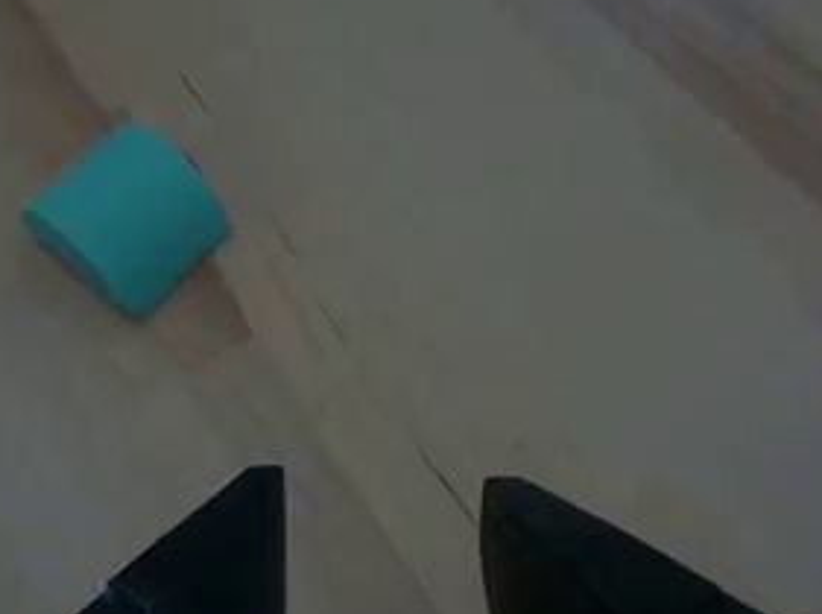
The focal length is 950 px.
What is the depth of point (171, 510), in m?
0.176
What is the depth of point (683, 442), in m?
0.172
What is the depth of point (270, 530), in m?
0.090
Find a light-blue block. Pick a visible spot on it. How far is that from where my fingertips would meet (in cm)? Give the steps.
Where the fingertips would meet: at (399, 509), depth ≈ 10.9 cm
Light-blue block: at (130, 220), depth ≈ 19.1 cm
Ahead = object depth - fingertip depth = 19.1 - 10.9 = 8.2 cm
Right of the fingertips ≈ -4.6 cm
Down from the fingertips ≈ -4.4 cm
Distance = sqrt(ahead^2 + right^2 + down^2) = sqrt(8.2^2 + (-4.6)^2 + (-4.4)^2) = 10.4 cm
